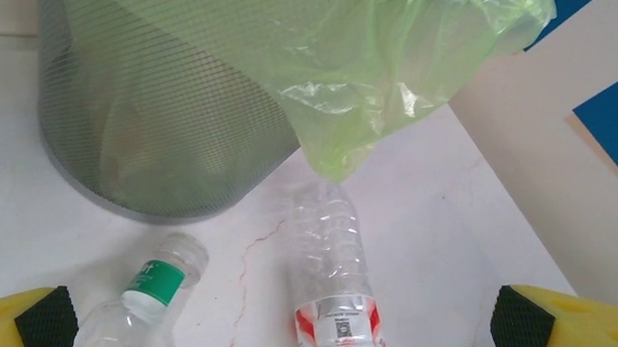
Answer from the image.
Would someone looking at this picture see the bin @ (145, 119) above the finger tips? yes
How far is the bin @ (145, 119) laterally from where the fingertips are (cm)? left: 7.6 cm
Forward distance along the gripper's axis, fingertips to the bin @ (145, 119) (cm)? 15.5 cm
